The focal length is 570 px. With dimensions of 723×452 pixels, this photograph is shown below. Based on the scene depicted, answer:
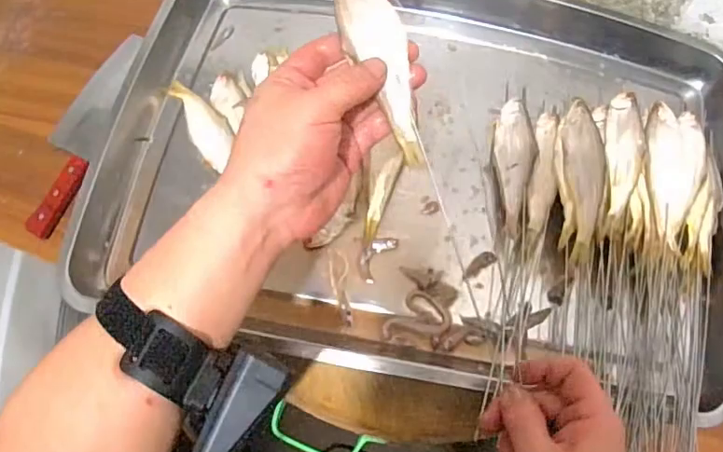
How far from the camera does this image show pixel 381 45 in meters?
0.340

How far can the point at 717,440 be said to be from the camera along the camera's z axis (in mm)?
476

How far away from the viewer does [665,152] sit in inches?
17.41

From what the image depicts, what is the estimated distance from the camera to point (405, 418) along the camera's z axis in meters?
0.442

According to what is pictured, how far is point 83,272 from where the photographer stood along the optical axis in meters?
0.461

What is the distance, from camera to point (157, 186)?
53.1cm

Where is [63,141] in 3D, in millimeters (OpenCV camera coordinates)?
(-351, -112, 604)

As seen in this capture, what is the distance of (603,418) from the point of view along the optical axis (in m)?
0.295

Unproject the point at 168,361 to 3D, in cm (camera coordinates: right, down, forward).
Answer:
(-10.1, 6.5, 27.6)

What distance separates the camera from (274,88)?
0.328m

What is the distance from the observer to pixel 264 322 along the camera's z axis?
1.504ft
